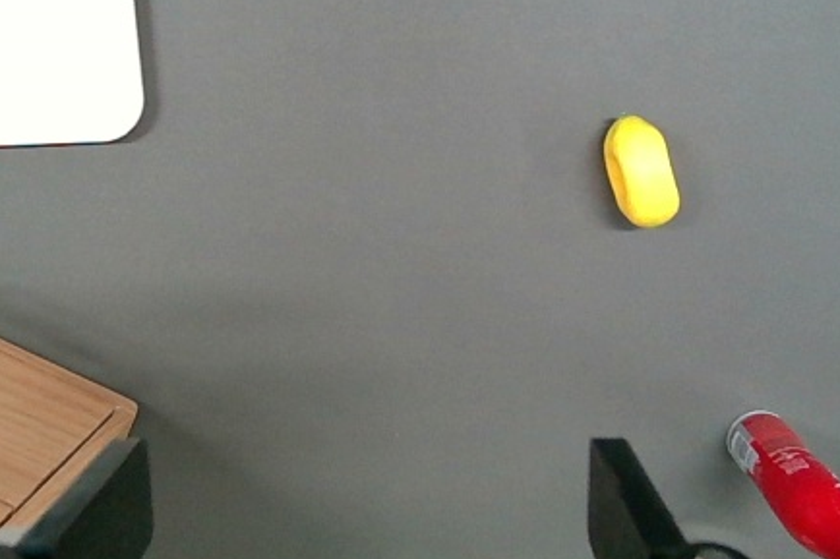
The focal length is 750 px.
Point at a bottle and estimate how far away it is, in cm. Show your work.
Position in the image: (813, 505)
Endpoints: (784, 523), (835, 476)
Size in the image = sqrt((835 - 784)^2 + (523 - 476)^2) = 69 px
Physical size: about 4.9 cm
Depth = focal length * physical size / size in the image = 750 * 4.9 / 69 = 53.3 cm
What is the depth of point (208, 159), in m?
0.589
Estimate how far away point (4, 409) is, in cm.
54.0
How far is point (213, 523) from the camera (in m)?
0.644
